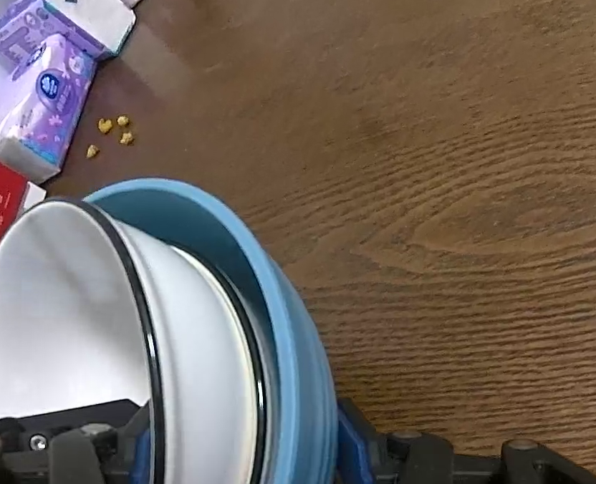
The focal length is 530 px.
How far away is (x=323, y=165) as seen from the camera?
0.875ft

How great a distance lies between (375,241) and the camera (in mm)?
231

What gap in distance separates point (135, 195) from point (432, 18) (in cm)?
21.1

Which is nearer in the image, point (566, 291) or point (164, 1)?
point (566, 291)

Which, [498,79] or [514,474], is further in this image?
[498,79]

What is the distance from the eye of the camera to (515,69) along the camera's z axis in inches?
9.15

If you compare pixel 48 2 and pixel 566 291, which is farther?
pixel 48 2

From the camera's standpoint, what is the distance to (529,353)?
17.4 cm

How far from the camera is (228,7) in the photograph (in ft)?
1.331

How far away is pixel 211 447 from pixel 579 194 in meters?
0.170

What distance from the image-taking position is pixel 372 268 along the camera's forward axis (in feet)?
0.739

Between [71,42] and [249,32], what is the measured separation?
0.202 meters

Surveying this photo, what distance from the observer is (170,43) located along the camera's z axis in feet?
1.410

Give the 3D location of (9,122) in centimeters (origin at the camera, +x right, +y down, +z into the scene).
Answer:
(-23.5, -10.3, 38.8)

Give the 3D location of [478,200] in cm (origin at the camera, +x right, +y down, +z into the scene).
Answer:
(7.5, -1.8, 21.3)

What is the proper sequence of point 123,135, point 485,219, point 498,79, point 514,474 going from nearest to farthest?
point 514,474 < point 485,219 < point 498,79 < point 123,135

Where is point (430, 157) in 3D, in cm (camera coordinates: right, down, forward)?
(6.0, -3.9, 23.5)

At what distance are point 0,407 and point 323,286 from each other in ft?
0.464

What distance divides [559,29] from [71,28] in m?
0.409

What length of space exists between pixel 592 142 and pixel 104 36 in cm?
43.8

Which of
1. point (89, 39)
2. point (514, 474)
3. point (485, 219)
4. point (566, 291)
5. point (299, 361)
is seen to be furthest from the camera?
point (89, 39)

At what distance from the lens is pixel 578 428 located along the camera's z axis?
0.153 meters

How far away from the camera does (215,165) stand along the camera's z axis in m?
0.314
